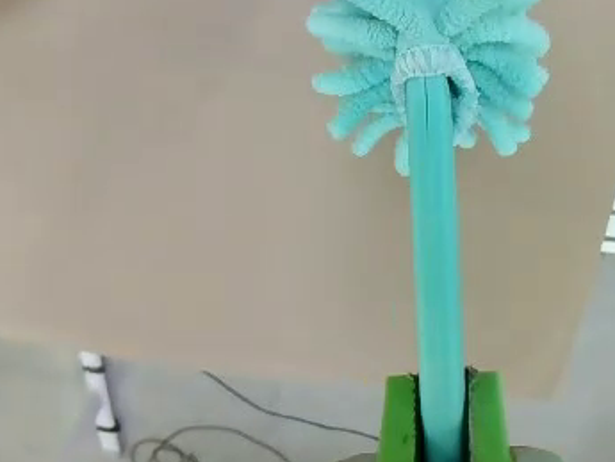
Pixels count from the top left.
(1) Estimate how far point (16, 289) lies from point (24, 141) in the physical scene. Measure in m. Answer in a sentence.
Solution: Measured point to point, point (24, 141) and point (16, 289) are 0.139 meters apart.
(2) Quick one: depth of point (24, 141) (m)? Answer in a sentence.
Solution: Point (24, 141) appears at a camera distance of 0.468 meters.
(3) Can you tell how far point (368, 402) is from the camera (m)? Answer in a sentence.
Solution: From where the picture was taken, point (368, 402) is about 1.669 meters away.
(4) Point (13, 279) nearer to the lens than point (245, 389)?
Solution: yes
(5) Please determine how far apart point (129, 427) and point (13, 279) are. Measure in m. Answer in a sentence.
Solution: The Euclidean distance from point (129, 427) to point (13, 279) measures 1.434 meters.
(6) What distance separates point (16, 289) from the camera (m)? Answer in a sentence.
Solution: The distance from the camera to point (16, 289) comes out to 0.532 meters.
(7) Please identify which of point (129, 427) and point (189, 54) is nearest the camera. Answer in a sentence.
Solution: Between point (129, 427) and point (189, 54), the one closer to the camera is point (189, 54).
